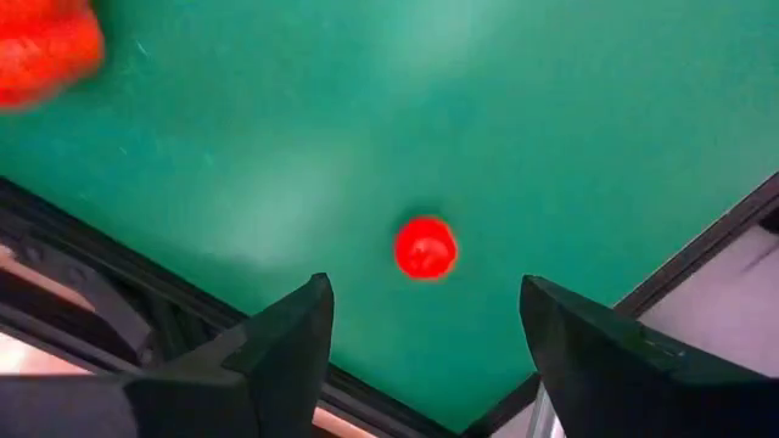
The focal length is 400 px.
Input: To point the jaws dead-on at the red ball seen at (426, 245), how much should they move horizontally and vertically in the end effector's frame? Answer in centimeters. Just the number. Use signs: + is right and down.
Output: 0.6, 2.3
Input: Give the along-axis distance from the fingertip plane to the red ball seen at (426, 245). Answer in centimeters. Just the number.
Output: 8.6
